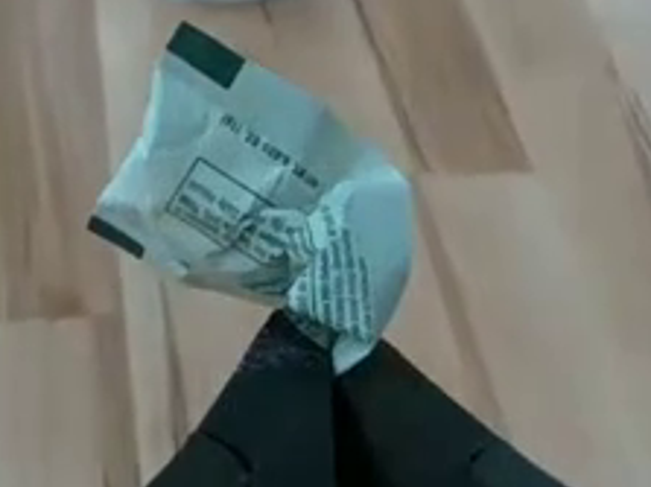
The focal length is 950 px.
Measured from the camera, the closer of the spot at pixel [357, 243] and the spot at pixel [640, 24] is the spot at pixel [357, 243].
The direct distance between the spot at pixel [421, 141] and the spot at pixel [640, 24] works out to twelve centimetres.
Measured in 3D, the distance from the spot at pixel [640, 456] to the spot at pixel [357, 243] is nineteen centimetres.
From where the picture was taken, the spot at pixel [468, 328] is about twenty-seven centimetres away.
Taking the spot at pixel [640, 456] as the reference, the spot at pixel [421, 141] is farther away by five centimetres.
